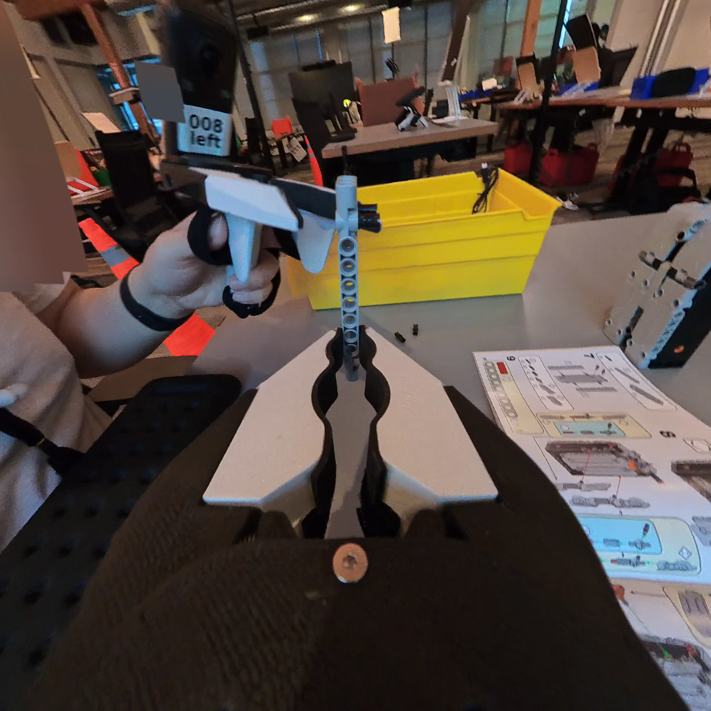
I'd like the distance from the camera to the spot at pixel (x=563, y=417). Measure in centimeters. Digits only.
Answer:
21.6
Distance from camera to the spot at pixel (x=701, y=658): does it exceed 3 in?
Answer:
Yes.
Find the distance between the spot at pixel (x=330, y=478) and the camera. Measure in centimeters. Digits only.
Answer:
20.3
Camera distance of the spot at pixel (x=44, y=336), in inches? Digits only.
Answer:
10.1
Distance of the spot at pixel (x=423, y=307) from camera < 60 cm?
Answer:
Yes.
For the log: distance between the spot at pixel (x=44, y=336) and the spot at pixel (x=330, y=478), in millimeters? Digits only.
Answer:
274
